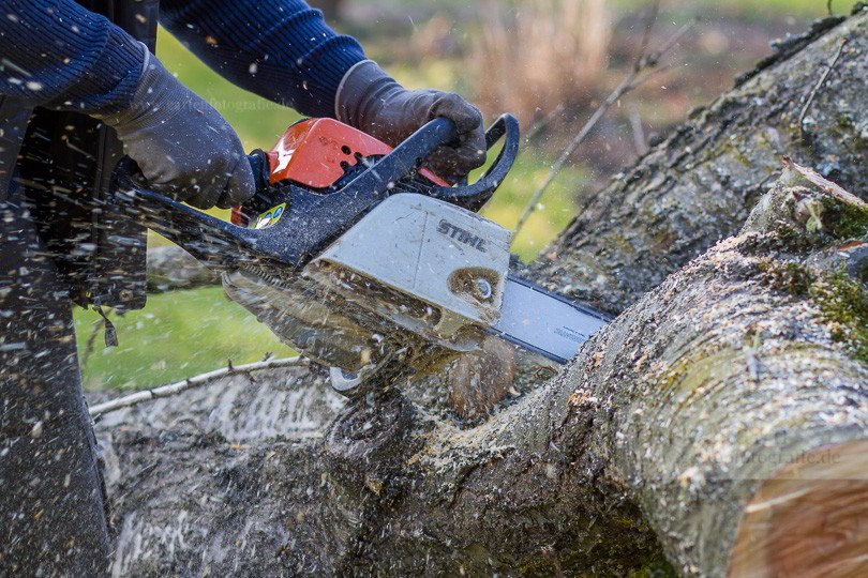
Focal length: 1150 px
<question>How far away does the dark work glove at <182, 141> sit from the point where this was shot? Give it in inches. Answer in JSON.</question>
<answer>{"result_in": 41.4}</answer>
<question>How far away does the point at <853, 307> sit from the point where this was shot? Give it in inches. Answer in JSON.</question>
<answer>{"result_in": 34.0}</answer>
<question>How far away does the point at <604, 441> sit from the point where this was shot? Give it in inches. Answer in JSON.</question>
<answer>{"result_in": 35.8}</answer>
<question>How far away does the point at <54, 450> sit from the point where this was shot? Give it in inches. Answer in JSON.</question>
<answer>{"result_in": 44.7}</answer>
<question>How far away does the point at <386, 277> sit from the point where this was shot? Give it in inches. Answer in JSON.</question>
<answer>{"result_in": 43.0}</answer>
